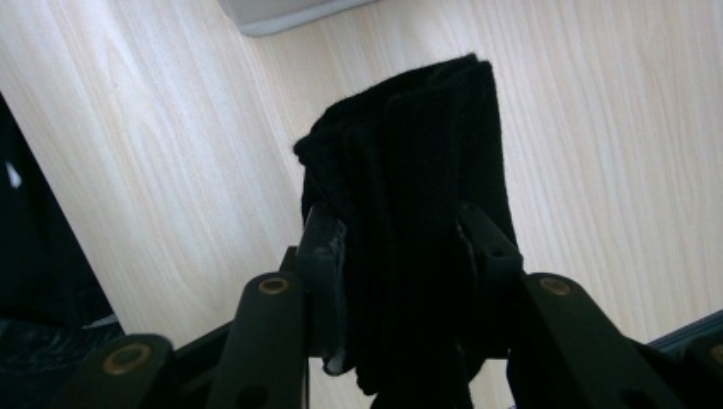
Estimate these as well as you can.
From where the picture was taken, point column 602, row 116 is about 27.7 cm away.
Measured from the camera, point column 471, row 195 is 11.2 cm away.
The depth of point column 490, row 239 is 8.1 cm.
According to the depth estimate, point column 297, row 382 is 4.9 cm from the camera.
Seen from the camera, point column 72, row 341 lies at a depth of 30.1 cm.
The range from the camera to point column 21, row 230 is 26.9 cm.
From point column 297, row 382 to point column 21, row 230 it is 32.5 cm.
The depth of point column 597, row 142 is 27.9 cm.
